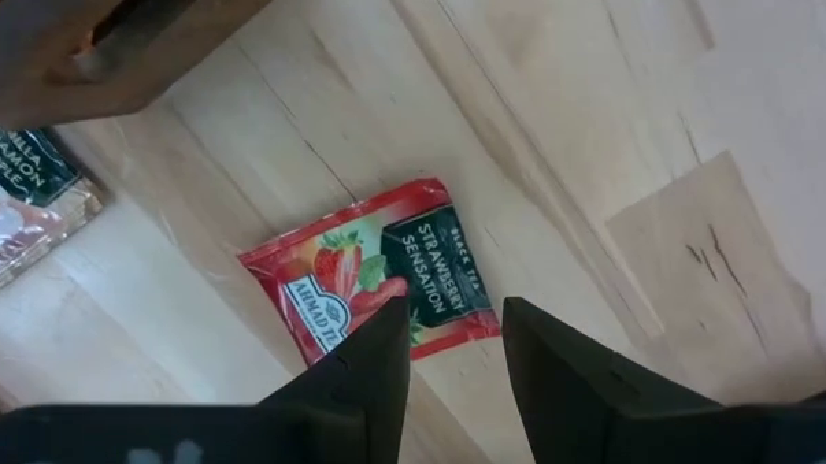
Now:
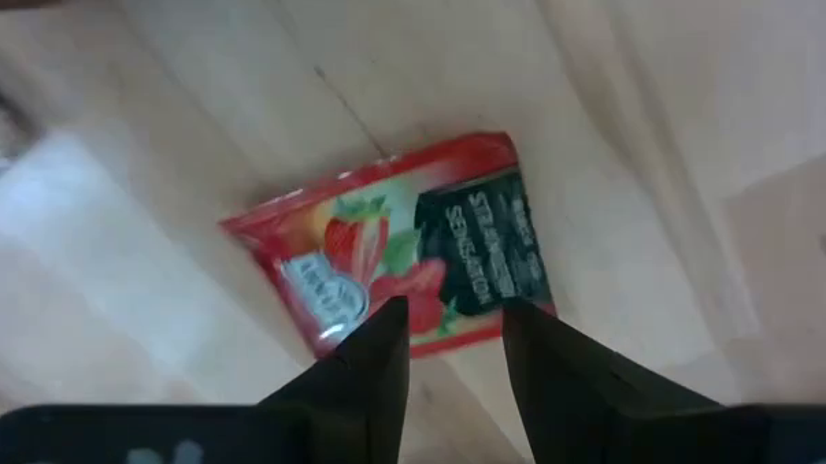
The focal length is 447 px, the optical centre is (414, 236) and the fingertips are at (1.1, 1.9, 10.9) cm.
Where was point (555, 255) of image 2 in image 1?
[488, 270]
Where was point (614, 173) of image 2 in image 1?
[521, 204]
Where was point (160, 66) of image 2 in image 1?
[200, 146]
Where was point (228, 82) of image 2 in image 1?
[245, 154]
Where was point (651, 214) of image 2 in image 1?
[556, 235]
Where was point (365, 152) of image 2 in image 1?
[342, 199]
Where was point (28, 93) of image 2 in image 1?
[109, 170]
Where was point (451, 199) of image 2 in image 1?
[405, 230]
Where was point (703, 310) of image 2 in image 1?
[614, 312]
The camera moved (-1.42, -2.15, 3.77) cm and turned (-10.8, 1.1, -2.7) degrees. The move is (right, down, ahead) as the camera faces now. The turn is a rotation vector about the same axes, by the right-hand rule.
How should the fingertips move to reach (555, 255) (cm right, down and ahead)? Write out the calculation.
In image 1: (488, 270)
Lens distortion: small
Corrected for the turn = (488, 270) rotated by (10.8, -1.1, 2.7) degrees = (480, 189)
Disparity in x = 480 - 555 = -75 px
Pixels from centre = 480 - 414 = 66 px
Depth = (focal length · move right - pixels from centre · move ahead) / disparity = (447 · (-1.42) - 66 · 3.77) / (-75) = (-634.74 - 248.82) / (-75) = -883.56 / (-75) = 11.8 cm
Right of the camera = (x - centre x) · depth / focal length = (555 - 414) · 11.8 / 447 = 3.7 cm
Down from the camera = (y - centre y) · depth / focal length = (255 - 236) · 11.8 / 447 = 0.5 cm
Offset = (right, down, depth) - fingertips = (3.7, 0.5, 11.8) - (1.1, 1.9, 10.9) = (2.6, -1.4, 0.9) cm
If I closed now, would that point be between the fingertips? maybe
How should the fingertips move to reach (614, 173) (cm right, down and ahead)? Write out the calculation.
In image 1: (521, 204)
Lens distortion: small
Corrected for the turn = (521, 204) rotated by (10.8, -1.1, 2.7) degrees = (519, 123)
Disparity in x = 519 - 614 = -95 px
Pixels from centre = 519 - 414 = 105 px
Depth = (focal length · move right - pixels from centre · move ahead) / disparity = (447 · (-1.42) - 105 · 3.77) / (-95) = (-634.74 - 395.85) / (-95) = -1030.59 / (-95) = 10.8 cm
Right of the camera = (x - centre x) · depth / focal length = (614 - 414) · 10.8 / 447 = 4.8 cm
Down from the camera = (y - centre y) · depth / focal length = (173 - 236) · 10.8 / 447 = -1.5 cm
Offset = (right, down, depth) - fingertips = (4.8, -1.5, 10.8) - (1.1, 1.9, 10.9) = (3.7, -3.4, -0.1) cm
If I closed now, would that point be between the fingertips? no
